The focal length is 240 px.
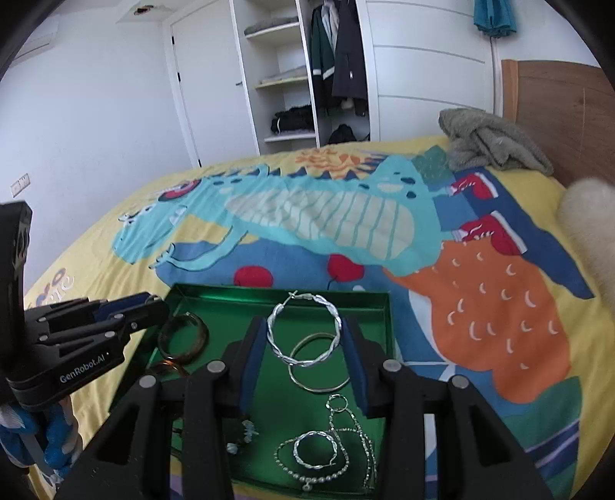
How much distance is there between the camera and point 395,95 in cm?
95.1

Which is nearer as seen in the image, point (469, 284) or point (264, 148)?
point (469, 284)

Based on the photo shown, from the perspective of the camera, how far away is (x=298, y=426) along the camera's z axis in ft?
0.600

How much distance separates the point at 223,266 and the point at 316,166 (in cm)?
48.2

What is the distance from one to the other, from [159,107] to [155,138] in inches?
13.53

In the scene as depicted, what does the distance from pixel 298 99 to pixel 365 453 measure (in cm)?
194.8

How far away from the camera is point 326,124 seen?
134.5 centimetres

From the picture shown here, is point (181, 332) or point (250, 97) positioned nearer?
point (181, 332)

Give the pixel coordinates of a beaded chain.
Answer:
(319, 458)

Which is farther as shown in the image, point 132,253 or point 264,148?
point 264,148

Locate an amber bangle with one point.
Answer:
(185,339)

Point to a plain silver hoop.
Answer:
(319, 364)

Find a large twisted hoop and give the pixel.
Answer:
(304, 329)

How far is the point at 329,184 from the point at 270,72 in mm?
1405

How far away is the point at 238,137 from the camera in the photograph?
192.1cm

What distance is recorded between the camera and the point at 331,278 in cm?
31.6

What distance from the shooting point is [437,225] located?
375 millimetres

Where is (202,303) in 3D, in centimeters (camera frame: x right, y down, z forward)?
(-14.8, 6.5, 31.7)

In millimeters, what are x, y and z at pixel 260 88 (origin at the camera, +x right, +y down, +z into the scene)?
(-290, -1113, 1225)

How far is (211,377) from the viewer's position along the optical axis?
6.4 centimetres

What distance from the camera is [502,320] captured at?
18.6 cm
